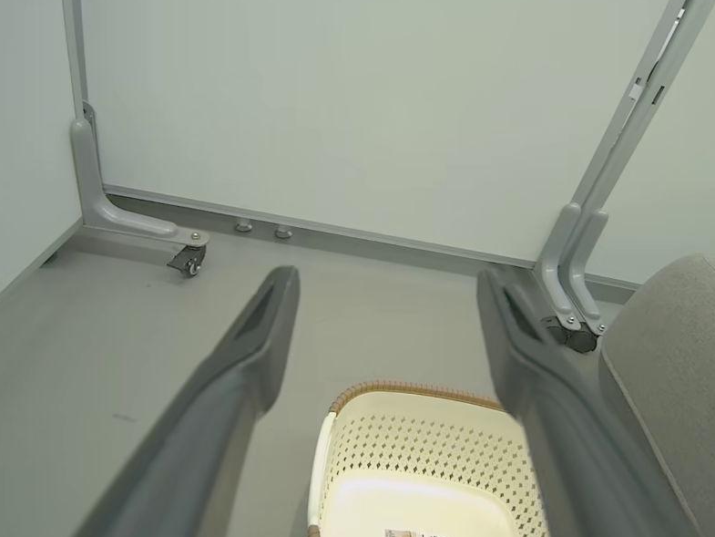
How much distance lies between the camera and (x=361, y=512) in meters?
0.55

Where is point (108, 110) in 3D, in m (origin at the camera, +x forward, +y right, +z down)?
(0.797, -0.442, -0.282)

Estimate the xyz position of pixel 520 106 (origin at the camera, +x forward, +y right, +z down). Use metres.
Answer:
(0.800, 0.301, -0.299)

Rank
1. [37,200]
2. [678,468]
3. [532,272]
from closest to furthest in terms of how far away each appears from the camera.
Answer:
[678,468]
[37,200]
[532,272]

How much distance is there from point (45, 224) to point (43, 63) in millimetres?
228

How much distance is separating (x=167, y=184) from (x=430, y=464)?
69.7cm

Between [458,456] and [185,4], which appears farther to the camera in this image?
[185,4]

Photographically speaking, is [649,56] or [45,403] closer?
[45,403]

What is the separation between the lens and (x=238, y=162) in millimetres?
859

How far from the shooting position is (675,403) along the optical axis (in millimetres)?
548

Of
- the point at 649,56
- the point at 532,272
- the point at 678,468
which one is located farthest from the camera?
the point at 532,272

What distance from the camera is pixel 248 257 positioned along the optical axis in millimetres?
916

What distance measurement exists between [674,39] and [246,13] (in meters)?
0.73

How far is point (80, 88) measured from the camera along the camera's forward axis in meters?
0.69

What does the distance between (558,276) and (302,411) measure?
658 mm

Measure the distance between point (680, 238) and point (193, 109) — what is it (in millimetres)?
1052

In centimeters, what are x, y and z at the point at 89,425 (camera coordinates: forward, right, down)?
(57.6, -34.0, 19.9)

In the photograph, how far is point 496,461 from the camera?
56.5 centimetres

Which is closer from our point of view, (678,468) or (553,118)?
(678,468)

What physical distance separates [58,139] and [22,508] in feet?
1.61

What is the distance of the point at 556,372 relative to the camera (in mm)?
73

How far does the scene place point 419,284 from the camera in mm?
962

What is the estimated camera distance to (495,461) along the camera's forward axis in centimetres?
56.6
